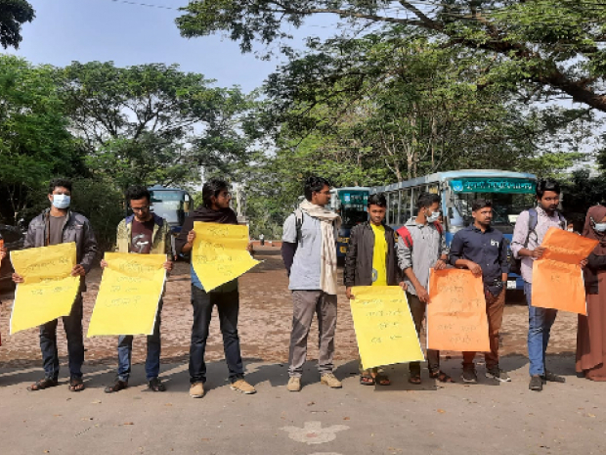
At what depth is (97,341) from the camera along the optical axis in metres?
7.87

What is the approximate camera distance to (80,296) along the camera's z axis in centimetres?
552

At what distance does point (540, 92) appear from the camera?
49.2 ft

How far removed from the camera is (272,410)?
15.8 feet

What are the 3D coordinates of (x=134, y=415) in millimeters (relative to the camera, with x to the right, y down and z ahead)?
(-1267, 1410, 4634)

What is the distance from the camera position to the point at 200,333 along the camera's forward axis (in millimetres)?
5279

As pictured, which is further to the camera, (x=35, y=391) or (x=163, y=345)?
(x=163, y=345)

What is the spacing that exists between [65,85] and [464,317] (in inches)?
1276

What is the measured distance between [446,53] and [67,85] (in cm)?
2559

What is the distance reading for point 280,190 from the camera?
117ft

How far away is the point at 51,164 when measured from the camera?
24072 millimetres

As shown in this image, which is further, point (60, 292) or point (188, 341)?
point (188, 341)

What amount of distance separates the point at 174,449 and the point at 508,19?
1016 cm

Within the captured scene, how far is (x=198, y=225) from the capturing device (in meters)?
5.26

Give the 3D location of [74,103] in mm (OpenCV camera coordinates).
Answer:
(-12154, -6611, 32795)

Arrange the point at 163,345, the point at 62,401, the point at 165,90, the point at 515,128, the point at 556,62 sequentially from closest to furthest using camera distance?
1. the point at 62,401
2. the point at 163,345
3. the point at 556,62
4. the point at 515,128
5. the point at 165,90

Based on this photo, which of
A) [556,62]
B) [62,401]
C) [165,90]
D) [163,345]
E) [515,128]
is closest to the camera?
[62,401]

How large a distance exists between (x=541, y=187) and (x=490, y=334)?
1.45 meters

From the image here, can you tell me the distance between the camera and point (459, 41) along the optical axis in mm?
13738

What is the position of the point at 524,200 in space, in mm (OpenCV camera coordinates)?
(4708, -582, 13213)

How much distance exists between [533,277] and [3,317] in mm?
8404

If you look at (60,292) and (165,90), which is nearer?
(60,292)

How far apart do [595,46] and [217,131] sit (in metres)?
26.8
